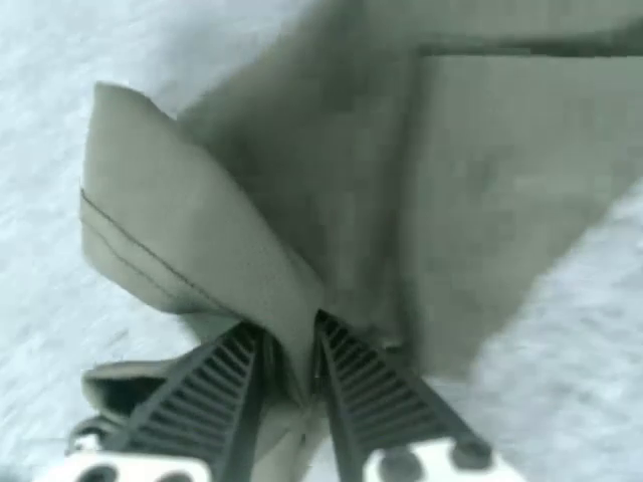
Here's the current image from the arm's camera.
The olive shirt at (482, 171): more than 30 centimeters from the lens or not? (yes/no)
No
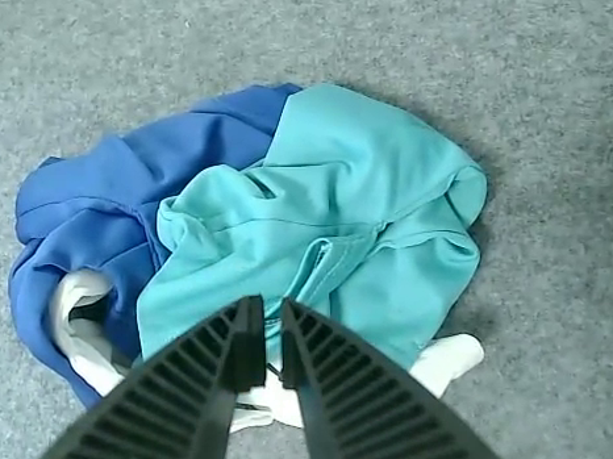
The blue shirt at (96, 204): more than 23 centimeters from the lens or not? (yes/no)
Yes
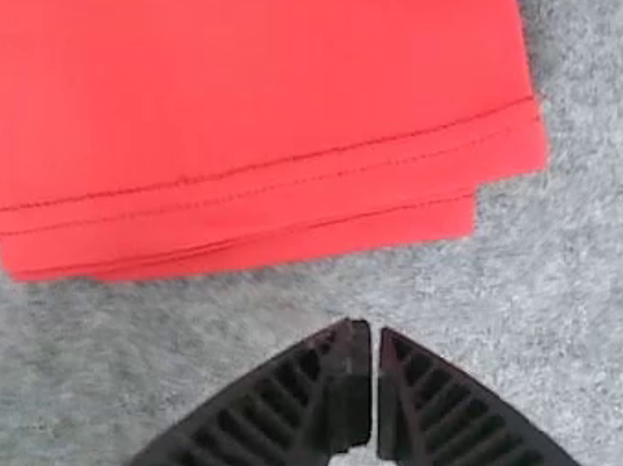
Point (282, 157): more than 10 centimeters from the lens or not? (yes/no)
Yes
